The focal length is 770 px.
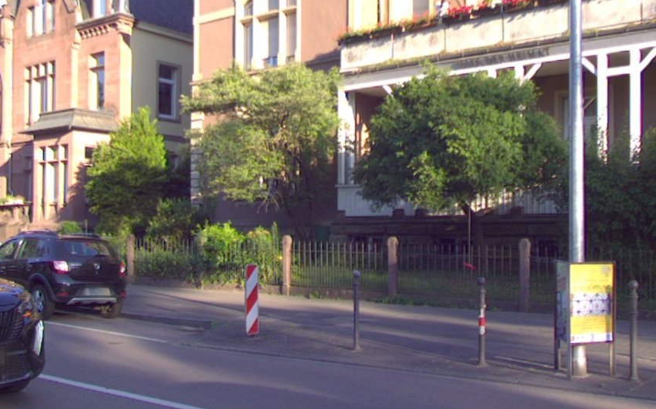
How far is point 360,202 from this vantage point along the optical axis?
21529 mm

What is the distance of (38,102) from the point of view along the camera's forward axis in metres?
34.9

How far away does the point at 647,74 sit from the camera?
62.0ft

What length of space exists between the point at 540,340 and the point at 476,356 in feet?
5.29

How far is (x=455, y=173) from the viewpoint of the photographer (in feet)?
49.5

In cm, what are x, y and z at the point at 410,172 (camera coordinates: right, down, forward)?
(168, -64, 1590)

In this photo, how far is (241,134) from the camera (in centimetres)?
1977

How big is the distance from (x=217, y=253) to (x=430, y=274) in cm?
527

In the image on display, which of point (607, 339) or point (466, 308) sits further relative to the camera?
point (466, 308)

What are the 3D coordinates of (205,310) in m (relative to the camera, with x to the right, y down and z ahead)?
(-2.44, 2.06, 15.12)

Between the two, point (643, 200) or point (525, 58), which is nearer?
point (643, 200)

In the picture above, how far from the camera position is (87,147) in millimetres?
30300

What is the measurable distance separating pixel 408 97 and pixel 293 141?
4.90 meters

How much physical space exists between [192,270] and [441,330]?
944cm

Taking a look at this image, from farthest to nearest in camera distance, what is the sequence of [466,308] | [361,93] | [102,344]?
[361,93] > [466,308] > [102,344]

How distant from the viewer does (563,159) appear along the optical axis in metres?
16.3

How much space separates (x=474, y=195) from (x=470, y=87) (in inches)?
95.8

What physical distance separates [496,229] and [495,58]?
4.09 metres

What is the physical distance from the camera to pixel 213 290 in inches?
753

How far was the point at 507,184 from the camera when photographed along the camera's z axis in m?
15.6

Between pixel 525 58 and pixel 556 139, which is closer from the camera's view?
pixel 556 139

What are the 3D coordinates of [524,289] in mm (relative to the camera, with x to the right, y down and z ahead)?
(3954, 1673, 15663)

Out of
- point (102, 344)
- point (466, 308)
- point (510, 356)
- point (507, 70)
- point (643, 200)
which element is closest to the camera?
point (510, 356)
